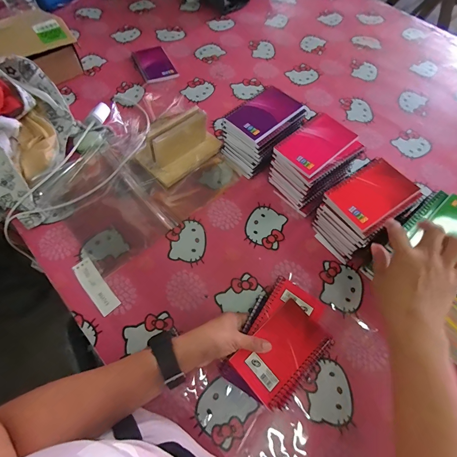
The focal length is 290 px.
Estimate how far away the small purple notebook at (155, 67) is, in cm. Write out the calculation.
Edges: (132, 53), (178, 76)
Physical size ~ 13.4 cm
Apparent size = sqrt((178 - 132)**2 + (76 - 53)**2) = 51 px
Distance from the camera = focal length * physical size / apparent size = 290 * 13.4 / 51 = 76.2 cm
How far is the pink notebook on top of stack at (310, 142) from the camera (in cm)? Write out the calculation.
Edges: (290, 164), (339, 123)
Physical size ~ 11.0 cm
Apparent size = sqrt((339 - 290)**2 + (164 - 123)**2) = 64 px
Distance from the camera = focal length * physical size / apparent size = 290 * 11.0 / 64 = 49.8 cm
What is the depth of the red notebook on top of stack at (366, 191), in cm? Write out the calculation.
Edges: (340, 217), (403, 174)
Physical size ~ 11.8 cm
Apparent size = sqrt((403 - 340)**2 + (217 - 174)**2) = 76 px
Distance from the camera = focal length * physical size / apparent size = 290 * 11.8 / 76 = 45.0 cm
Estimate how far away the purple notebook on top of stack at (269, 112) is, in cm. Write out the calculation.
Edges: (239, 131), (288, 95)
Physical size ~ 11.1 cm
Apparent size = sqrt((288 - 239)**2 + (131 - 95)**2) = 61 px
Distance from the camera = focal length * physical size / apparent size = 290 * 11.1 / 61 = 52.8 cm
